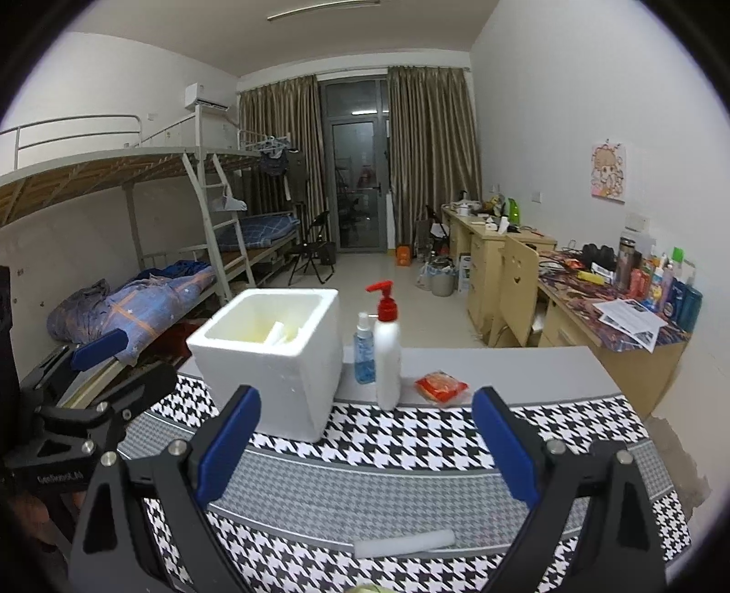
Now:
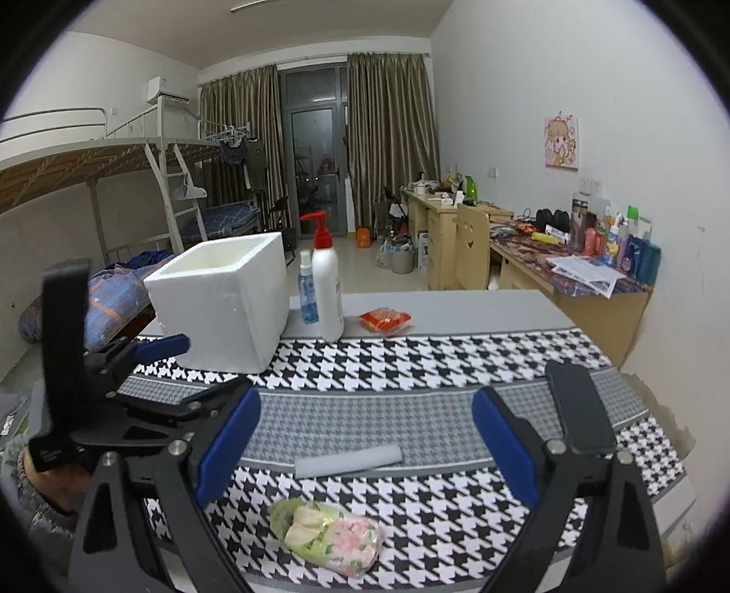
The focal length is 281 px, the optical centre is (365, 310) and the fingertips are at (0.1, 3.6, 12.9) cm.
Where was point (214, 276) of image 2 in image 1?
[271, 357]
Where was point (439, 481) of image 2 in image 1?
[484, 562]
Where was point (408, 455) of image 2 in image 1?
[459, 538]
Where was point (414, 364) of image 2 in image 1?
[469, 441]
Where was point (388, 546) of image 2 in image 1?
out of view
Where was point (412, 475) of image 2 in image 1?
[460, 556]
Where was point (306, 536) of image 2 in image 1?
out of view
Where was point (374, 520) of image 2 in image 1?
out of view
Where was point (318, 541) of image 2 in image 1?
out of view
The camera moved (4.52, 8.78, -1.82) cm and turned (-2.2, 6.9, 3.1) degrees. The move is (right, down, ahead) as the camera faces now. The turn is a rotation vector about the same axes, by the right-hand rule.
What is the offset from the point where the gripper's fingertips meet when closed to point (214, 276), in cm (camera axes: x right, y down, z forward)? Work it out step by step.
Match in image 1: (271, 357)
Lens distortion: too large to triangulate
Estimated depth ~ 30.0 cm
Right of the camera ~ -18.1 cm
Down from the camera ~ -4.2 cm
From the fingertips = (right, down, depth) - fingertips = (-18.1, -4.2, 30.0) - (0.1, 3.6, 12.9) = (-18.2, -7.8, 17.1) cm
Would the fingertips close on that exact spot? no
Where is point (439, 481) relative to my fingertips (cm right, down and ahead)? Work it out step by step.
Match in image 1: (484, 562)
Lens distortion: too large to triangulate
Estimated depth ~ 22.7 cm
Right of the camera ~ 7.1 cm
Down from the camera ~ 16.4 cm
From the fingertips = (right, down, depth) - fingertips = (7.1, 16.4, 22.7) - (0.1, 3.6, 12.9) = (7.0, 12.8, 9.8) cm
Would the fingertips close on that exact spot? no
